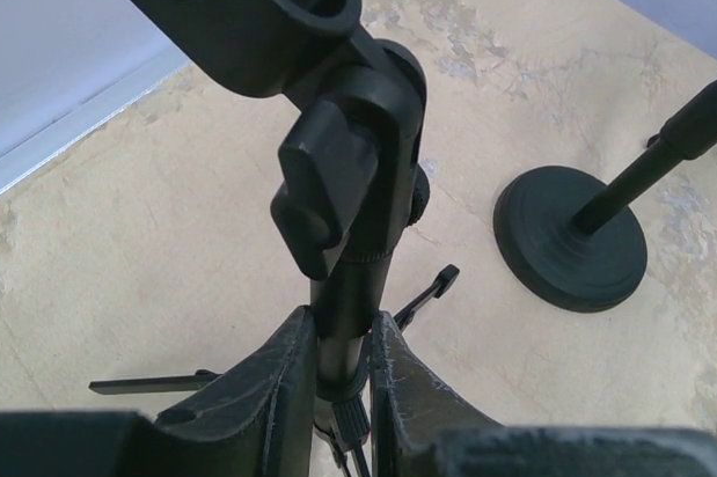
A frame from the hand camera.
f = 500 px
The distance between the lens and the stand @ (x=566, y=227) is thirty-three centimetres.
The left/right gap between the gripper fingers and the stand @ (x=566, y=227) measures fourteen centimetres to the right.
